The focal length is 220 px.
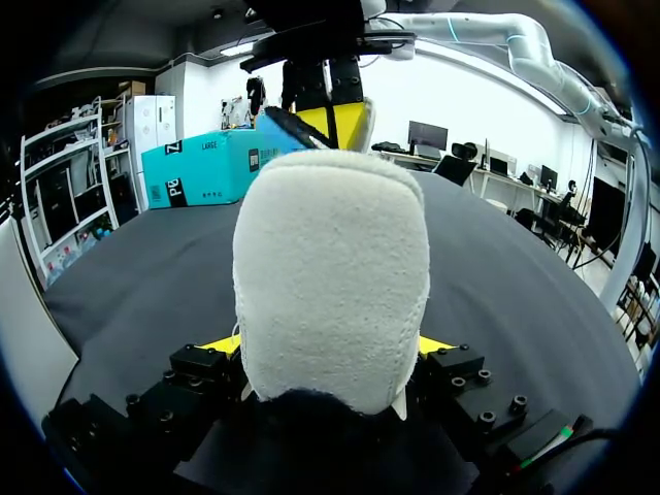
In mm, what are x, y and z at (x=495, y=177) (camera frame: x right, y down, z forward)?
(2412, -1081, 2317)

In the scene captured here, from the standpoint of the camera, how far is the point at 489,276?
20.2 centimetres

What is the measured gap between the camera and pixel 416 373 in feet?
0.238

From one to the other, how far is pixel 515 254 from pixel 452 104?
3461 millimetres

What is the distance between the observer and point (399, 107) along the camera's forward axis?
2.520m

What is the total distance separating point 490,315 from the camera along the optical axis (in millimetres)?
152

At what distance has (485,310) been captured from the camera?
15.8 centimetres

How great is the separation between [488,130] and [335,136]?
3.926m

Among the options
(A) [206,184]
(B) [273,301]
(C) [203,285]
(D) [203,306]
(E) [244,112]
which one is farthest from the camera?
(E) [244,112]

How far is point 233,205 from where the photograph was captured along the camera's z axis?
0.406 metres

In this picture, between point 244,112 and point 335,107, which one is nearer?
point 335,107

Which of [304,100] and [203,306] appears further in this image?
[203,306]

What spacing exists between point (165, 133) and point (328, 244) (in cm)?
358.0

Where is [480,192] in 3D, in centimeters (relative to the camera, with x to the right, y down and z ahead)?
(232.9, -92.9, 265.9)

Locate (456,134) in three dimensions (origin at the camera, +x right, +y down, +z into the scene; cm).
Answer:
(196.6, -181.6, 255.7)

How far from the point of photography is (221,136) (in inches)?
13.34

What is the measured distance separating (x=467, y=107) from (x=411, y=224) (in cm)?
384.2

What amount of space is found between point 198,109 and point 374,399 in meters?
4.064

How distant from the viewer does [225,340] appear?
8.6 cm

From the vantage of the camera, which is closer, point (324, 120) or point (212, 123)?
point (324, 120)

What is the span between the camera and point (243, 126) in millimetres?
2816

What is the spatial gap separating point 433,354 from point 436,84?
3705 mm

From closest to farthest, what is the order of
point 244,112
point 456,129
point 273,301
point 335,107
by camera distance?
point 273,301 < point 335,107 < point 456,129 < point 244,112
